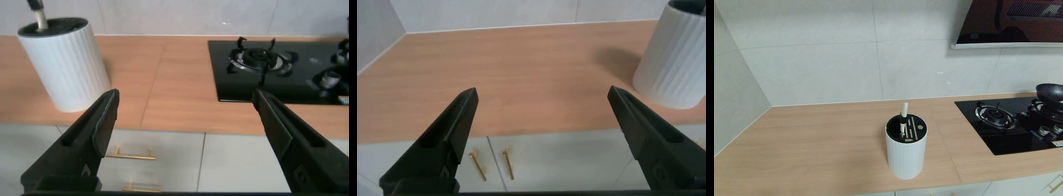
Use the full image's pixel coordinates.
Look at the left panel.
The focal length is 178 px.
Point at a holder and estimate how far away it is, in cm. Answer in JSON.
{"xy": [64, 59], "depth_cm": 37.5}
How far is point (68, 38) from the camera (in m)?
0.366
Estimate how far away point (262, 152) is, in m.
0.438
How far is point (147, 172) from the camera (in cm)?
57.7
